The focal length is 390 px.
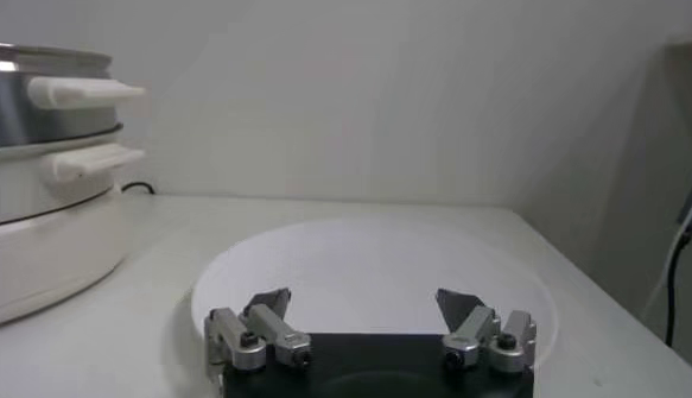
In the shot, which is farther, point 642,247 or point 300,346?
point 642,247

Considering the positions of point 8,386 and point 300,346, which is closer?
point 300,346

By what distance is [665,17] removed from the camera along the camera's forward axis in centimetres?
58.8

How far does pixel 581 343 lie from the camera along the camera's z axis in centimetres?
32.2

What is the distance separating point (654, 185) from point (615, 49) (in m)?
0.244

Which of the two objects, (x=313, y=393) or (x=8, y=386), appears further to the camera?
(x=8, y=386)

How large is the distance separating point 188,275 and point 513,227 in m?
0.462

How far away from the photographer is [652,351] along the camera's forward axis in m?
0.316

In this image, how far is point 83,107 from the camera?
0.317 m

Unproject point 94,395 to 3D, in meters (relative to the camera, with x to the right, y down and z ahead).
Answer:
(-0.169, 0.131, 0.256)

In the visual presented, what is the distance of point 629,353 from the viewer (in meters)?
0.312

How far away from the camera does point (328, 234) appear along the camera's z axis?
47.3cm

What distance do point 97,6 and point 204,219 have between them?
1.262 feet

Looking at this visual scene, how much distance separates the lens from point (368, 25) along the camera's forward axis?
60.6 centimetres

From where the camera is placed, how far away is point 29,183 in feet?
1.011

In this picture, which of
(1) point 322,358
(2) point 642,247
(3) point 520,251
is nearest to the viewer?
(1) point 322,358

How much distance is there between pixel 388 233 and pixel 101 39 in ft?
1.858

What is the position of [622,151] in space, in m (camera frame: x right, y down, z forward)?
(0.465, -0.080, 0.650)

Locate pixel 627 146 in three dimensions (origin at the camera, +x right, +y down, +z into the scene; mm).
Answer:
(471, -87, 647)

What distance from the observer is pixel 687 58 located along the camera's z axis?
602 mm

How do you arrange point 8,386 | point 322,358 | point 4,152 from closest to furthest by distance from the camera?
point 322,358 → point 8,386 → point 4,152

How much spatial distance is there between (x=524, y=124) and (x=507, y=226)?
0.586 ft

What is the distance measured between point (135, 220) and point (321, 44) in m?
0.389
